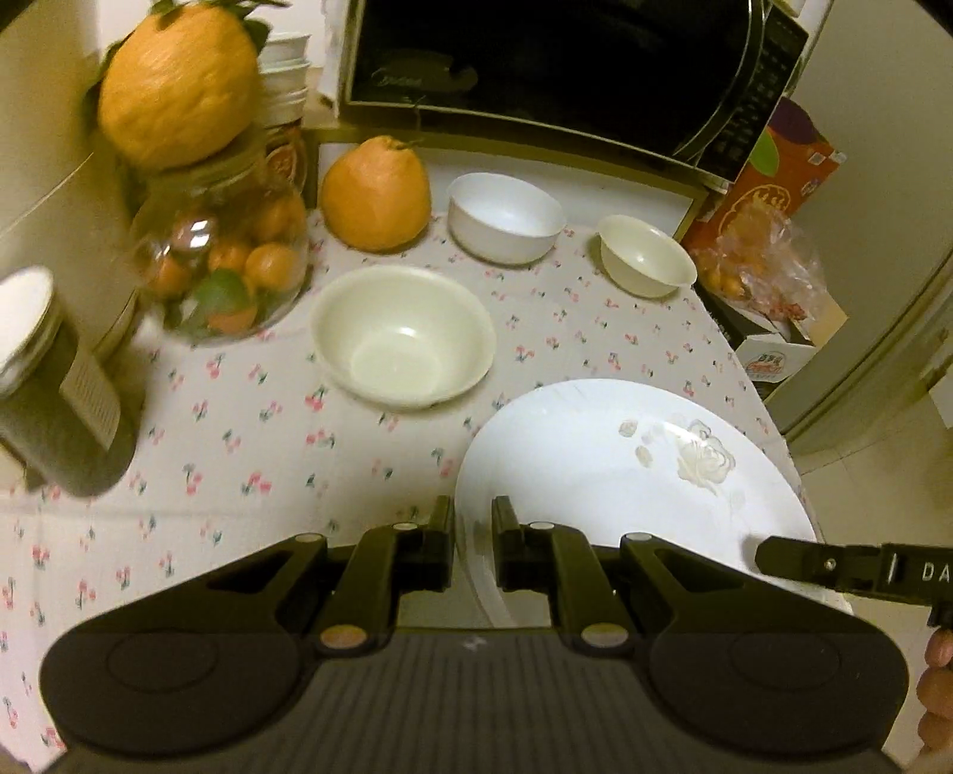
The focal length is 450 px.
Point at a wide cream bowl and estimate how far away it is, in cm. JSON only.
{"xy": [405, 337], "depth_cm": 30.3}
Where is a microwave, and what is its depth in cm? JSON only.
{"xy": [566, 72], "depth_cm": 28.8}
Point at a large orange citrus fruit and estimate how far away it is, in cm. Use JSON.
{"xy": [377, 194], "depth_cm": 30.2}
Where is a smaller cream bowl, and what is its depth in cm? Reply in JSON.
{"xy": [647, 255], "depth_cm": 43.7}
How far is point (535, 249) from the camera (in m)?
0.358
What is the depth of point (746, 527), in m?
0.179
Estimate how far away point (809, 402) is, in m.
0.697
